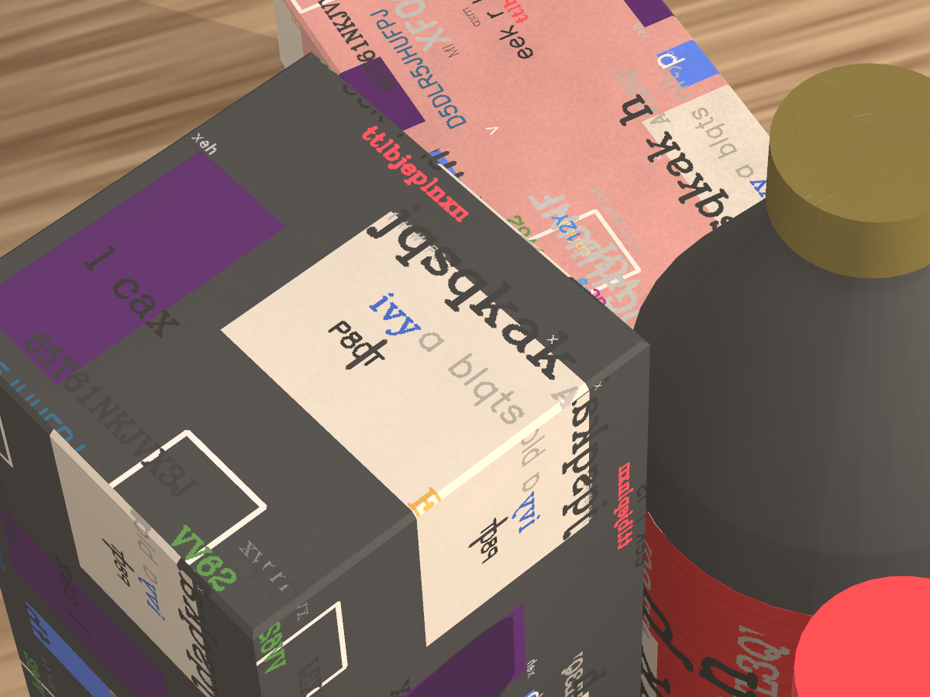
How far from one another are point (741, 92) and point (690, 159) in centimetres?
11.6

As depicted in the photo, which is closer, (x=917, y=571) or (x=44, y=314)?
(x=44, y=314)

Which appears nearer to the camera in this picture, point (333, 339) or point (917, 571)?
point (333, 339)

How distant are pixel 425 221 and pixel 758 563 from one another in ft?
0.31

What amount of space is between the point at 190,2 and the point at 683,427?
273 mm

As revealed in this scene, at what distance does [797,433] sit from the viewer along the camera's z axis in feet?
1.59

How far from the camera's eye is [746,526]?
1.615 feet

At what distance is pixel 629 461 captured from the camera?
0.44 metres

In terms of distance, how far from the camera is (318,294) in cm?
43.1

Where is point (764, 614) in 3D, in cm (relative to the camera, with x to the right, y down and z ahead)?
(4.7, 4.2, 50.9)

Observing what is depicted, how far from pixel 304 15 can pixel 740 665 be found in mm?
172

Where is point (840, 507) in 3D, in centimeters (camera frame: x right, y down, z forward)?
(5.7, 2.4, 48.7)

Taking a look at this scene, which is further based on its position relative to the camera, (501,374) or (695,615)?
(695,615)

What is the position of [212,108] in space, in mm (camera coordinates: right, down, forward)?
(-56, -53, 716)

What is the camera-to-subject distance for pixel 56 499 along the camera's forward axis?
1.427 feet

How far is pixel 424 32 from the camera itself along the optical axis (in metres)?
0.62

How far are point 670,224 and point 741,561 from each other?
0.11m

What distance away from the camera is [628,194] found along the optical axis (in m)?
0.60

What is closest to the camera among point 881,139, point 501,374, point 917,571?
point 501,374

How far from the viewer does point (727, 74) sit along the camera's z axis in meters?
0.72

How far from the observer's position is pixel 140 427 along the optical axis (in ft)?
1.38

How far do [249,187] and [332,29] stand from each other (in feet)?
0.61

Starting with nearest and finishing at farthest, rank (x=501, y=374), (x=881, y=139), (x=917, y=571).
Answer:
1. (x=501, y=374)
2. (x=881, y=139)
3. (x=917, y=571)
